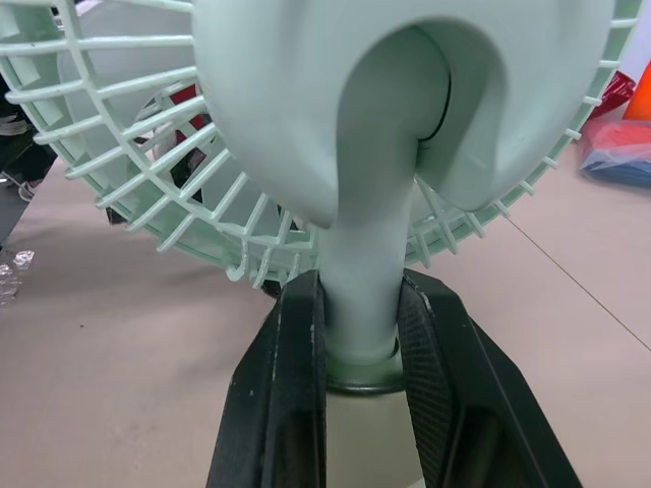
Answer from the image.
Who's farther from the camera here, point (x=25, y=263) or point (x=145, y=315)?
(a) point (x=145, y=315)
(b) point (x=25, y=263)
b
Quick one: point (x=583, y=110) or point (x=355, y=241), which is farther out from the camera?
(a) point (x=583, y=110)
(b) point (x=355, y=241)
a
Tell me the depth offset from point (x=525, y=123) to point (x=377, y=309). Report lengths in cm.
2.8 cm
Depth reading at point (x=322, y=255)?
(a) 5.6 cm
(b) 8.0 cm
b
